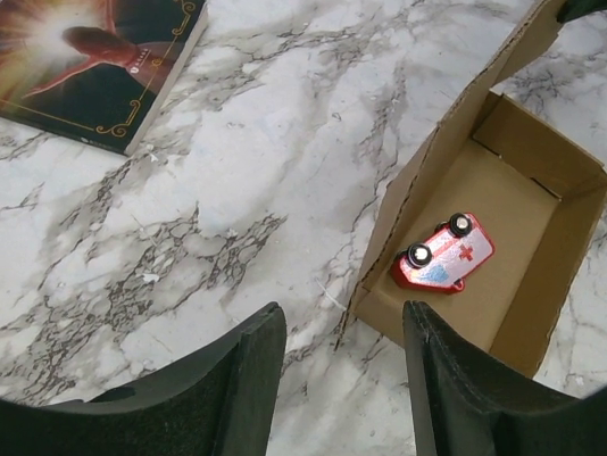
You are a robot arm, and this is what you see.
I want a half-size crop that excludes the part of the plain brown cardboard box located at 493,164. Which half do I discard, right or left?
Right.
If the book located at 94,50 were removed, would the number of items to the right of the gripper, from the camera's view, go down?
No.
